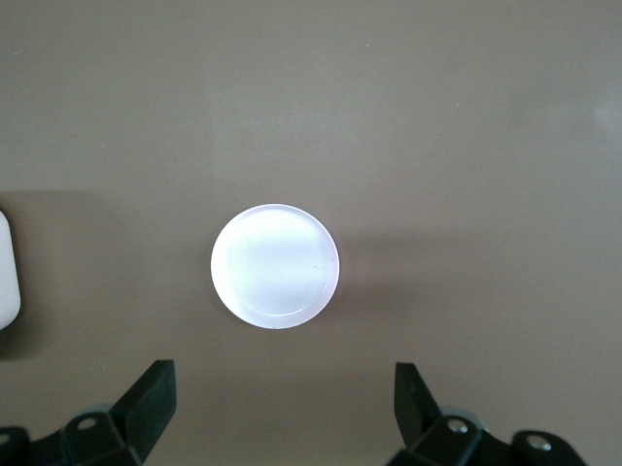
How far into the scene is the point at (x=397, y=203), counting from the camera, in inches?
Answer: 21.6 inches.
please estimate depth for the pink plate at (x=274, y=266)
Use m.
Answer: 0.557 metres.
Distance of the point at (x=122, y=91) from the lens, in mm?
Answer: 524 millimetres.
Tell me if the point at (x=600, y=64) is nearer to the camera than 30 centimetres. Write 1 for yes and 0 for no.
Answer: 0
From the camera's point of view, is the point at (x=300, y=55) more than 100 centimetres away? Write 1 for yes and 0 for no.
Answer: 0
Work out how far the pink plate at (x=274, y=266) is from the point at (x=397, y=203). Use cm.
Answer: 20.2 centimetres.
